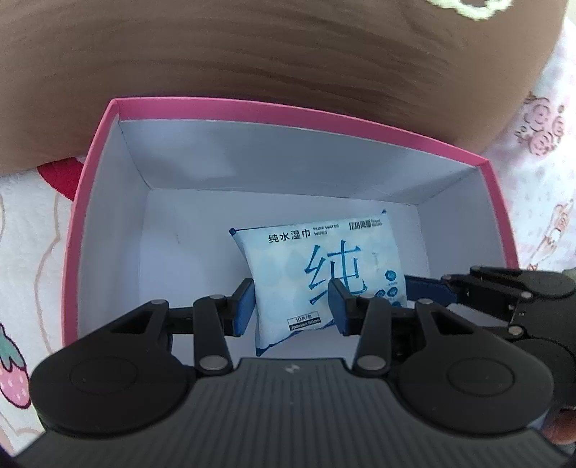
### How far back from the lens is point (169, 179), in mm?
198 mm

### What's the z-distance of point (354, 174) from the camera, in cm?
20.9 cm

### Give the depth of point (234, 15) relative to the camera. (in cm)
12.0 cm

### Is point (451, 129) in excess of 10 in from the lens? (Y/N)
N

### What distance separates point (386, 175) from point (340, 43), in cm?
11.2 cm

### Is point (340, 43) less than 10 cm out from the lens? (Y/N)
N

